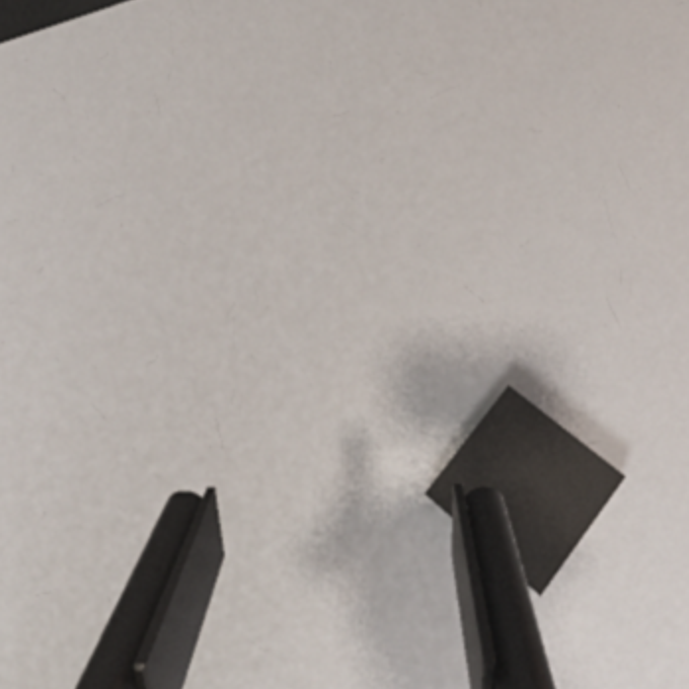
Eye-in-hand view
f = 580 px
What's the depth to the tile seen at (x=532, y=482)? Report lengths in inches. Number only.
11.1
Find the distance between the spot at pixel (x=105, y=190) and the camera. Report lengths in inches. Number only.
14.5
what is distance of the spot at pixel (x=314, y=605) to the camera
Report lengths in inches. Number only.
11.8
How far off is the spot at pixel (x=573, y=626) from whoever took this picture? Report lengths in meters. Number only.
0.276
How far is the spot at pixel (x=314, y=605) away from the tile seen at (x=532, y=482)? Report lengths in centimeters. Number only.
12.1
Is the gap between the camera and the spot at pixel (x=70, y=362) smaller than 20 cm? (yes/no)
no
